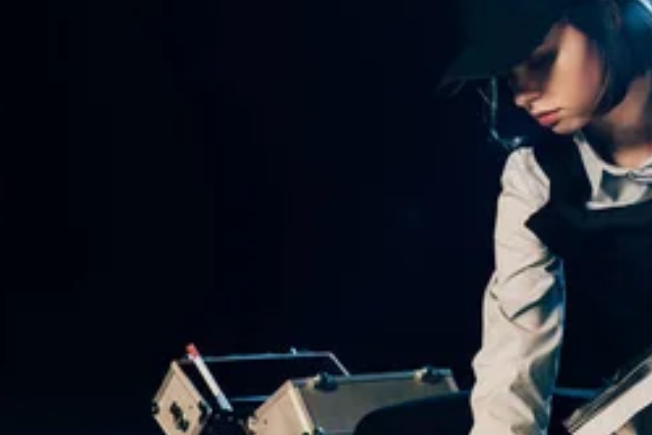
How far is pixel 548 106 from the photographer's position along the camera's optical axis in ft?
7.52

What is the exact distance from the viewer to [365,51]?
7397mm

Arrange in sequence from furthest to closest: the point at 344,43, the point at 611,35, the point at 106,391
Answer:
the point at 344,43
the point at 106,391
the point at 611,35

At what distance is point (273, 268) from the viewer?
779 cm

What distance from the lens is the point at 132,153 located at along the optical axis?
7.95m

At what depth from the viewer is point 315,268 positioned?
25.4 ft

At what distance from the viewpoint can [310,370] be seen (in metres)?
3.68

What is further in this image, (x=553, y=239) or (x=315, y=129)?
(x=315, y=129)

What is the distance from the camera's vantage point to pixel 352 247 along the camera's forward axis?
7666 mm

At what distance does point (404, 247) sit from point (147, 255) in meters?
1.60

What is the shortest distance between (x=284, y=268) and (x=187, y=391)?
14.5 feet

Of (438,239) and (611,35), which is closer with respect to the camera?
(611,35)

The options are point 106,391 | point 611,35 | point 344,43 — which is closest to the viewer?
point 611,35

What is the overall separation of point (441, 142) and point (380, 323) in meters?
1.13

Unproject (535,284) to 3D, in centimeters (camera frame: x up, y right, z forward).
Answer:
(-12, 39, 248)

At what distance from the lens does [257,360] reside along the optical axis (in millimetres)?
3557

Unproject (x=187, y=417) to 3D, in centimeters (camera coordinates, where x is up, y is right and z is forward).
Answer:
(-51, -35, 334)

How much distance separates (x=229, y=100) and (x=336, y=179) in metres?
0.78

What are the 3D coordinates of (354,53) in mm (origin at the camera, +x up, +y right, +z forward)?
(899, 159, 7412)

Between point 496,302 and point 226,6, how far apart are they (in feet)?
17.5

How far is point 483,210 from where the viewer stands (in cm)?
737

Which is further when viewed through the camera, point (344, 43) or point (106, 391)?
point (344, 43)

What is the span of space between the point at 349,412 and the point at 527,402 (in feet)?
2.54
